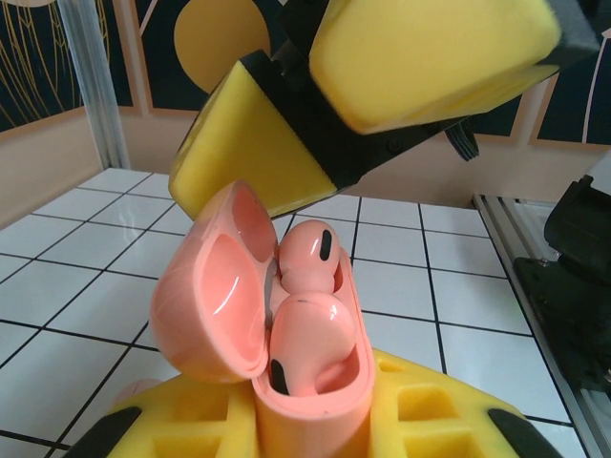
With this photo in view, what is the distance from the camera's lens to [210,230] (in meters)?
0.067

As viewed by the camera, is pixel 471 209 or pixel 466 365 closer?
pixel 466 365

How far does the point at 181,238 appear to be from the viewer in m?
0.536

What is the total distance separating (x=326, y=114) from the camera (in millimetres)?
147

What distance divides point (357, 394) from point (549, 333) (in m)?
0.421

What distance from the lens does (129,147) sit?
2.598 feet

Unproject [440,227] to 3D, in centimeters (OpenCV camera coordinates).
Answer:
(21.3, -0.6, 58.7)

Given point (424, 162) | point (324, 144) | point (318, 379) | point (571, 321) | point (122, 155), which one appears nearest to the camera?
point (318, 379)

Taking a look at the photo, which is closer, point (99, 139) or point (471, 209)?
point (471, 209)

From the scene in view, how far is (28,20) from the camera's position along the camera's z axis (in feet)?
1.929

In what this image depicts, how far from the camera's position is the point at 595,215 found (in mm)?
338

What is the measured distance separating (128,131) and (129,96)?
0.235ft

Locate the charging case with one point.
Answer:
(215, 286)

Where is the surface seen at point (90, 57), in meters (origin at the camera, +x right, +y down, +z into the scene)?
(-0.394, -0.320, 0.689)

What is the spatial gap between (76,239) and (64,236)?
0.025 m

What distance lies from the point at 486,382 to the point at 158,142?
0.709 meters

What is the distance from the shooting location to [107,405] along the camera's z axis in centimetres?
31.2

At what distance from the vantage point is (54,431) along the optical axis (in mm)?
292
